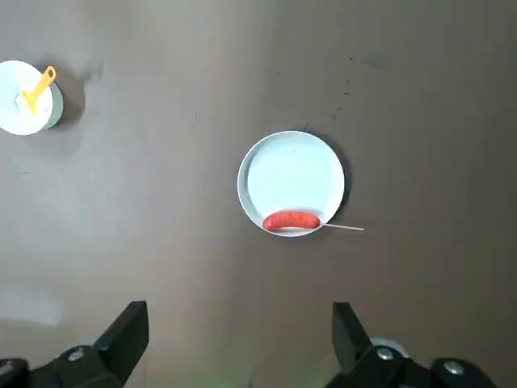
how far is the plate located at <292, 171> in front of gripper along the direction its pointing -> 402 millimeters
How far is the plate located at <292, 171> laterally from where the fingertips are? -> 64 millimeters to the right
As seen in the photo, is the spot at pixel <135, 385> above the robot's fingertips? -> no
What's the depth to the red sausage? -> 541 millimeters
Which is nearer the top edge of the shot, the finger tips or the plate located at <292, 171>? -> the plate located at <292, 171>
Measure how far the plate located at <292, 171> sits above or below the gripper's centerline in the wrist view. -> 50 millimeters up
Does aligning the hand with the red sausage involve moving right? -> yes
